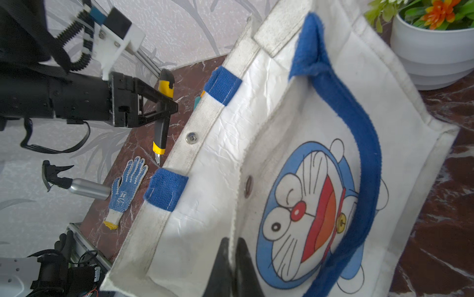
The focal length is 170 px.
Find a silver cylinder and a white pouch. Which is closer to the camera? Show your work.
Silver cylinder: at (86, 188), depth ≈ 55.0 cm
White pouch: at (313, 157), depth ≈ 13.5 cm
Compare the depths: 13.5 < 55.0
Closer: white pouch
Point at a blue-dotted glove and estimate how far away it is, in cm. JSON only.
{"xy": [124, 191], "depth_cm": 55.3}
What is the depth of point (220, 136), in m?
0.21
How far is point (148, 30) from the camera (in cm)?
68.0
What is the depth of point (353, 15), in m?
0.14
